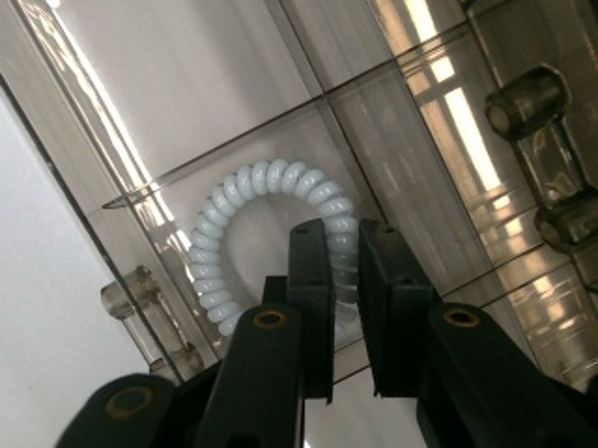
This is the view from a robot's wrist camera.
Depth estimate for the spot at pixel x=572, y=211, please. roughly 7.6 centimetres
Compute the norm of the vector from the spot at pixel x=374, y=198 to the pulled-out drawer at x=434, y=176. roughly 2.1 centimetres
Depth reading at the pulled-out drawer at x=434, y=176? roughly 13.0 centimetres
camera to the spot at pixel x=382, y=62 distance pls roughly 12.5 centimetres
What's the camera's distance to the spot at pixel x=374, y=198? roughly 12.9 centimetres
